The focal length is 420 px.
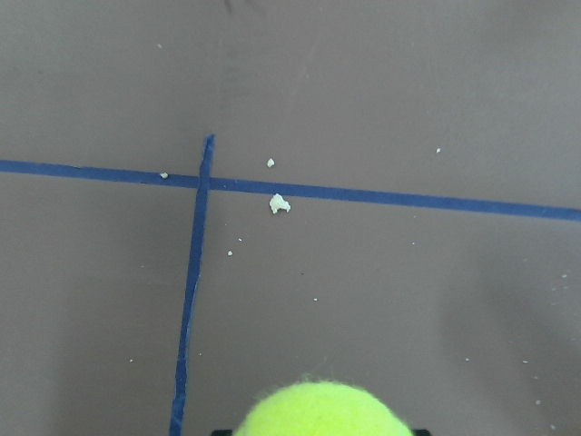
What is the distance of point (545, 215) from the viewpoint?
1.114ft

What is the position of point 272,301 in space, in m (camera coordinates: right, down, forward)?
(-0.014, 0.063, 0.328)

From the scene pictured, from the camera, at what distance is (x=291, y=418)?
5.96 inches

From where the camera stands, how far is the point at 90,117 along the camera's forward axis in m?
0.34

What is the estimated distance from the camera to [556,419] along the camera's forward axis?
320mm

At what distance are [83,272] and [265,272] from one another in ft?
0.46

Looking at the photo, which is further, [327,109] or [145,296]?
[327,109]

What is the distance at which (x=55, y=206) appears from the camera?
33.5 centimetres

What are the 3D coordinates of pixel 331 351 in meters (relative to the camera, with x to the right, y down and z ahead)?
(0.031, 0.101, 0.324)

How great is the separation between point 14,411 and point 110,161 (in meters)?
0.20

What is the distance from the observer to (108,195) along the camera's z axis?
13.26 inches

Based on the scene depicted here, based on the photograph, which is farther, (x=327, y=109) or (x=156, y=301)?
(x=327, y=109)

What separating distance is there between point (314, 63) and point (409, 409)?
0.28 m

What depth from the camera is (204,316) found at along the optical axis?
0.33 meters

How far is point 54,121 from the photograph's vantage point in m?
0.34

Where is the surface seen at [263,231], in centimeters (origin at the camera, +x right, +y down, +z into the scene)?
(-2.2, 0.8, 33.5)

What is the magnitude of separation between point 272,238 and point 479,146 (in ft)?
0.61

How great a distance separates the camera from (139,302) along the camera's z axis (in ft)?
1.07

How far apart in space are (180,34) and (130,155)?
111mm

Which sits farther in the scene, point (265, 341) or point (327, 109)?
point (327, 109)

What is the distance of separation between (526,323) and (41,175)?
15.81 inches
